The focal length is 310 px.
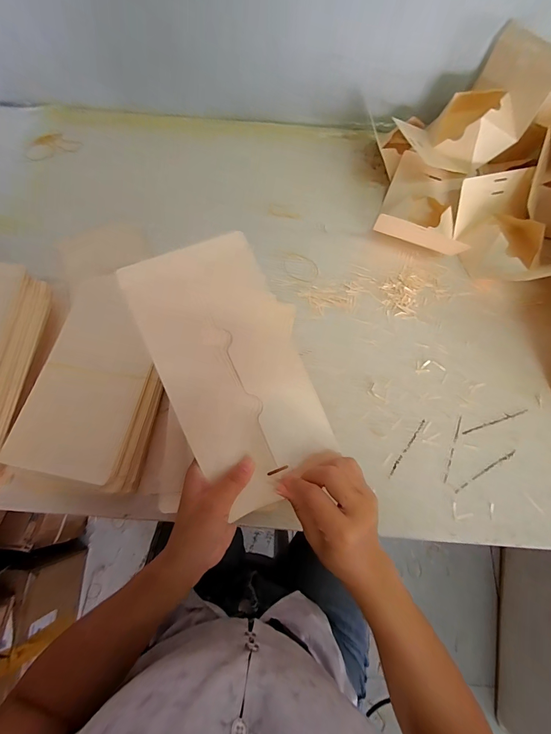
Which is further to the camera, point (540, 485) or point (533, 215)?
point (533, 215)

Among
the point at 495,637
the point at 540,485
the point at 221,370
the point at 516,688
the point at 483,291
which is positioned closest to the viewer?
the point at 221,370

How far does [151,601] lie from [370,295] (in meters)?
0.449

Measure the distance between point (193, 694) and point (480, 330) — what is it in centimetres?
52.0

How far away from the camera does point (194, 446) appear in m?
0.283

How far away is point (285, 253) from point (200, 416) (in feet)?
1.038

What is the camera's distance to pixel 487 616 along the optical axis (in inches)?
37.36

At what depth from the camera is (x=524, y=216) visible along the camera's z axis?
19.36 inches

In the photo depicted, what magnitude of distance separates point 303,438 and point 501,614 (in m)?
1.129

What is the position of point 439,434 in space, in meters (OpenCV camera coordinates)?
(0.217, 0.089, 0.414)

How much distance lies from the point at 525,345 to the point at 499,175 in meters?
0.264

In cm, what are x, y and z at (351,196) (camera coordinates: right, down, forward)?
(13.5, -30.2, 55.4)

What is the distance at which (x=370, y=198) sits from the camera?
1.794ft

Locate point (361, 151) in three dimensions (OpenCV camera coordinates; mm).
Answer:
(158, -398, 577)

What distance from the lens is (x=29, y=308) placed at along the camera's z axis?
0.377 metres

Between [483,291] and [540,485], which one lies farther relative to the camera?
[483,291]

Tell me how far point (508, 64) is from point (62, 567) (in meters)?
1.373

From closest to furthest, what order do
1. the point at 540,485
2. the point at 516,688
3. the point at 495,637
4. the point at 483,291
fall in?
the point at 540,485
the point at 483,291
the point at 516,688
the point at 495,637

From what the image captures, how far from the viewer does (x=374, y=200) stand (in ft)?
1.784

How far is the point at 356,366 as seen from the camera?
441mm

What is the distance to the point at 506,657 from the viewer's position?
0.889 meters

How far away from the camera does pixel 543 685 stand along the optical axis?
0.775 m
